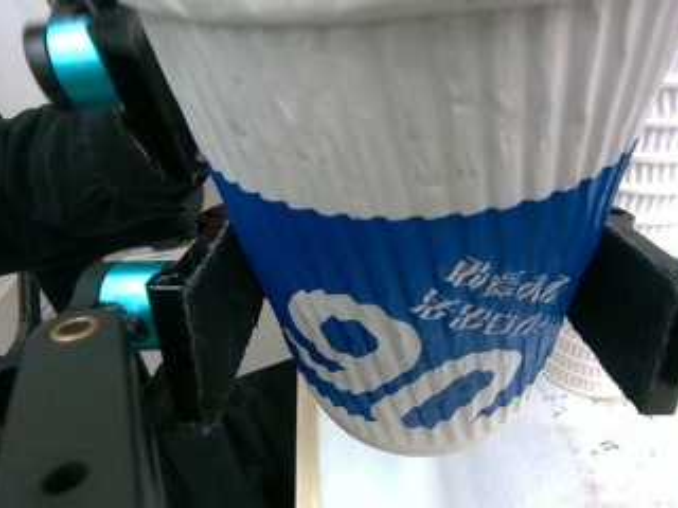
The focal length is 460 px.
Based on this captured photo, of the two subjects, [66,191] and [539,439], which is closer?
[539,439]

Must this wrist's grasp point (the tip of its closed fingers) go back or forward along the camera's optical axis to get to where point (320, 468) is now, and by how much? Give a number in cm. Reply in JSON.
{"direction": "forward", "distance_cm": 15.5}

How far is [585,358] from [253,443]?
0.242 metres

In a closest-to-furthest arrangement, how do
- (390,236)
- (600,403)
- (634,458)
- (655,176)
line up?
(390,236)
(655,176)
(634,458)
(600,403)

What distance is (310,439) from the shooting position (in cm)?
28.3

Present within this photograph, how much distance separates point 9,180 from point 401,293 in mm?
317

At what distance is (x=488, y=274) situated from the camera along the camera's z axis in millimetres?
66

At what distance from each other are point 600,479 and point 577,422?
0.107 ft

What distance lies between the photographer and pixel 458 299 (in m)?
0.069

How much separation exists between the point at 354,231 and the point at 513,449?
0.240 m

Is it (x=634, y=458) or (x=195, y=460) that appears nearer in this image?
(x=634, y=458)

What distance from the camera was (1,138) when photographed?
307mm

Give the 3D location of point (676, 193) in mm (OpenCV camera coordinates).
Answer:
(133, -24, 171)

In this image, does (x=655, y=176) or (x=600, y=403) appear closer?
(x=655, y=176)

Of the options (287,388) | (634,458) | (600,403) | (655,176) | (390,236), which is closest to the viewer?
(390,236)

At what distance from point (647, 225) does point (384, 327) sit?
16.5 cm

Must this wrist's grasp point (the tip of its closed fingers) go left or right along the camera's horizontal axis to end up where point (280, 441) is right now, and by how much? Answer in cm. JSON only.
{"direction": "left", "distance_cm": 6.1}

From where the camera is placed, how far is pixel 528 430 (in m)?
0.257

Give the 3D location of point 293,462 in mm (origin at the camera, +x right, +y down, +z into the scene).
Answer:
(-33, 153, 340)

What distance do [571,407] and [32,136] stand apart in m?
0.358

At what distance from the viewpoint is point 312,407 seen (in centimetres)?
30.0

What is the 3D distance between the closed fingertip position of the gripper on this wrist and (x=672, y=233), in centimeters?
14.6

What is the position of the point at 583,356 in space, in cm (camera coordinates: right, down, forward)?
(13.7, 5.8, 24.8)

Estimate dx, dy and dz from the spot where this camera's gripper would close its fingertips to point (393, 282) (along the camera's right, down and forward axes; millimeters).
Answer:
(-9, -2, -43)

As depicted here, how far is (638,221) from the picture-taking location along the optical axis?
0.598ft

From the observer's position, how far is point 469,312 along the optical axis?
7.1 centimetres

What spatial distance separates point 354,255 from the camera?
6.7cm
